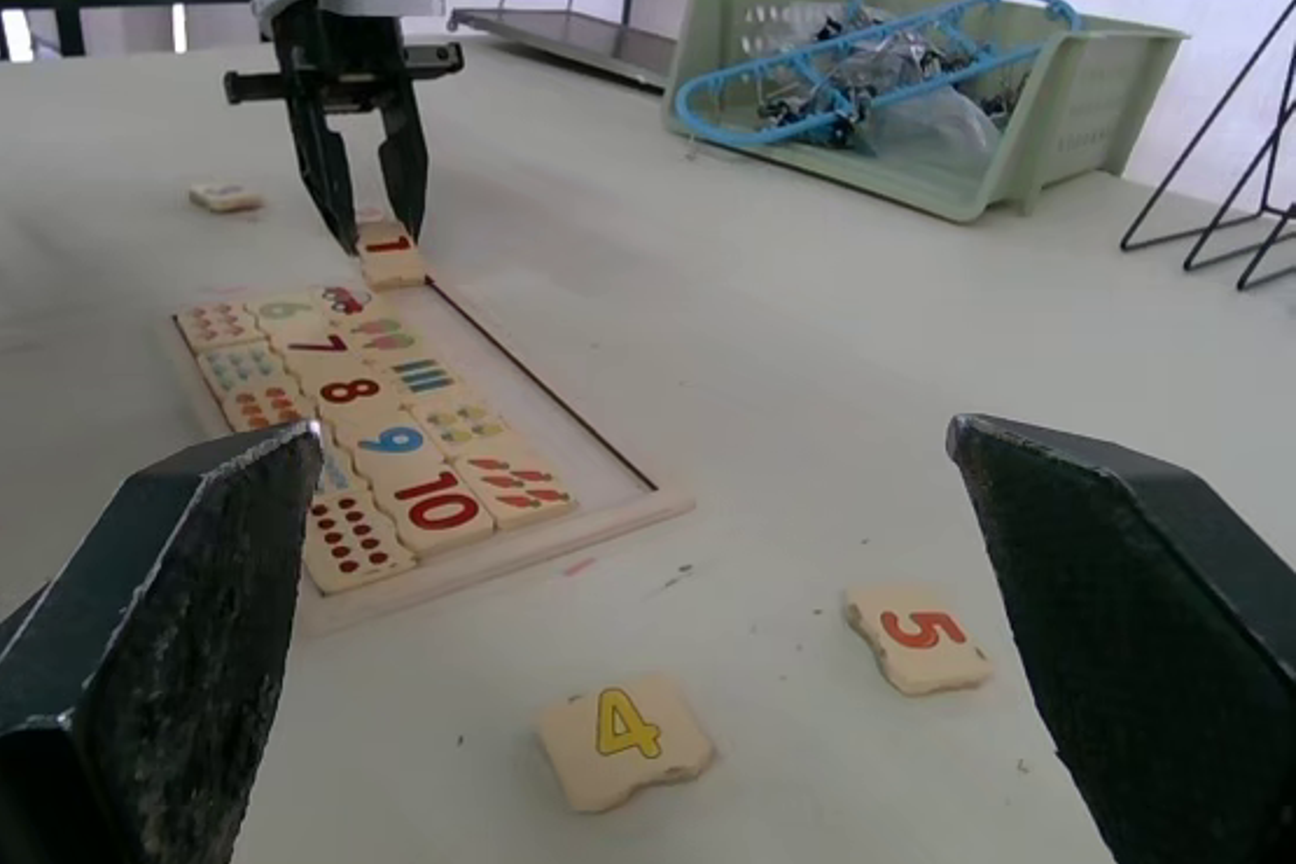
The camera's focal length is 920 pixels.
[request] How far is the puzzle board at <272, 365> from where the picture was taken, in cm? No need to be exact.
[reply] approx. 34 centimetres
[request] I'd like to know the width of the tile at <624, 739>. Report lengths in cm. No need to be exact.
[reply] approx. 3 centimetres
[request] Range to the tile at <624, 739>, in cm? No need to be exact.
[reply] approx. 21 centimetres
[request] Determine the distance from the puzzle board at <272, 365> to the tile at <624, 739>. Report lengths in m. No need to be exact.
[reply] approx. 0.20 metres
